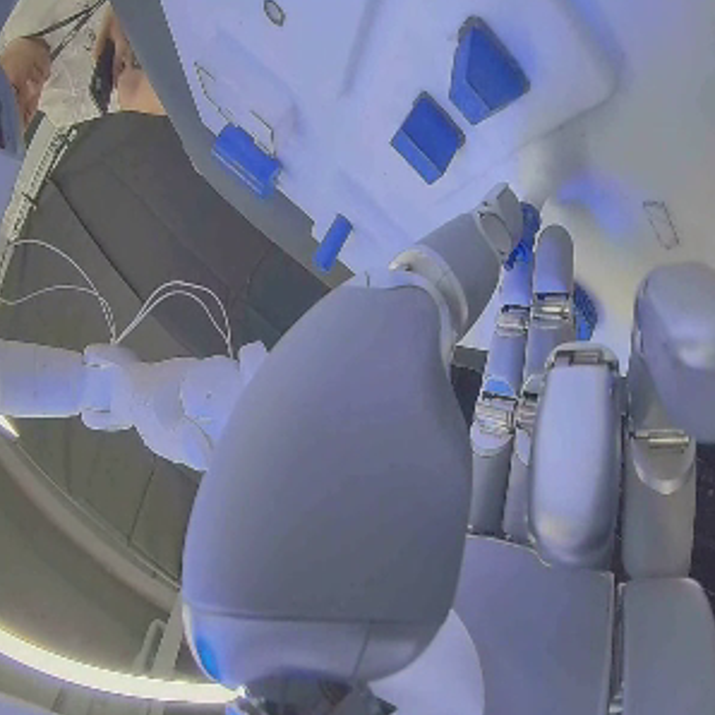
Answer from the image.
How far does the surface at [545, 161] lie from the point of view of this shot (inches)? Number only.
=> 3.8
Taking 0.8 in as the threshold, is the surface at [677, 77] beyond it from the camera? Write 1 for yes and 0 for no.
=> 1
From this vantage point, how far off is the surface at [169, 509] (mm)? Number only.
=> 1313
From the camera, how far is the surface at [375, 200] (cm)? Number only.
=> 20.9
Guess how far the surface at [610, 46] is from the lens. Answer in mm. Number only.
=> 49
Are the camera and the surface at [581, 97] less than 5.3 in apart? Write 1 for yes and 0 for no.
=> 1
